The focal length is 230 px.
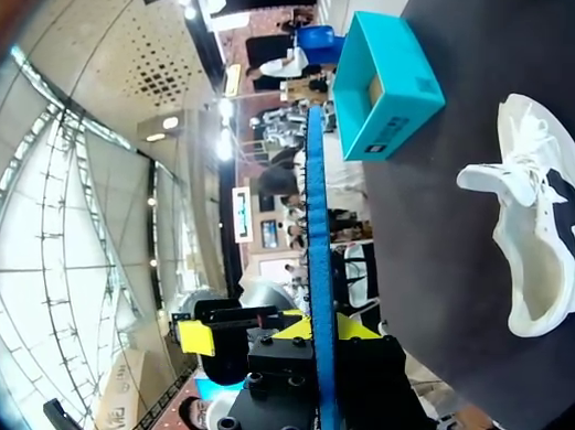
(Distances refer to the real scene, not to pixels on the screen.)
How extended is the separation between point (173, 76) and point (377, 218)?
6.756 metres

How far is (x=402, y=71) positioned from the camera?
1.155 ft

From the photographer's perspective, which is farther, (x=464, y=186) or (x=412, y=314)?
(x=412, y=314)

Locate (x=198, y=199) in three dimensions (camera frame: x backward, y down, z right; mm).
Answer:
(-6387, -480, -2602)

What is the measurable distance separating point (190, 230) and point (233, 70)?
4.634 metres

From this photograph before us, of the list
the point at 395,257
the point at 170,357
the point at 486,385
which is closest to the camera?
the point at 486,385

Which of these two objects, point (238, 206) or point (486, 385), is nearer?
point (486, 385)

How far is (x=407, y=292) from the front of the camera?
604 millimetres

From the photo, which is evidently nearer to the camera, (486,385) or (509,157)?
(509,157)

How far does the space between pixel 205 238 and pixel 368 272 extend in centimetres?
600.0

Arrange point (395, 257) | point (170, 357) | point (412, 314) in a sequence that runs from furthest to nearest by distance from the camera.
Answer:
point (170, 357), point (395, 257), point (412, 314)

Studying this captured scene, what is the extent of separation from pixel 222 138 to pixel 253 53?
8.328 ft

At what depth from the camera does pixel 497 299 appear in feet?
0.812

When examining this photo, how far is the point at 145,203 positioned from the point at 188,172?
1.507m

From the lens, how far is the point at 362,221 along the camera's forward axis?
2.817m

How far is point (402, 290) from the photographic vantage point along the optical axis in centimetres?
64.6

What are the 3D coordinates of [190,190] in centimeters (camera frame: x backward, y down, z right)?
(-623.6, -72.5, -279.7)

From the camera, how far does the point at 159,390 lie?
3520 mm

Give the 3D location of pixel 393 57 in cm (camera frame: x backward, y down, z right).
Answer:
(-35.7, -32.7, 19.6)

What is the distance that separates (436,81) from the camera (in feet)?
1.149

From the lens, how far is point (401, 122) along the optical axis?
446 millimetres

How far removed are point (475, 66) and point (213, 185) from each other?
22.145 feet

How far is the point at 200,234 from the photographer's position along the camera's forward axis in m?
6.495
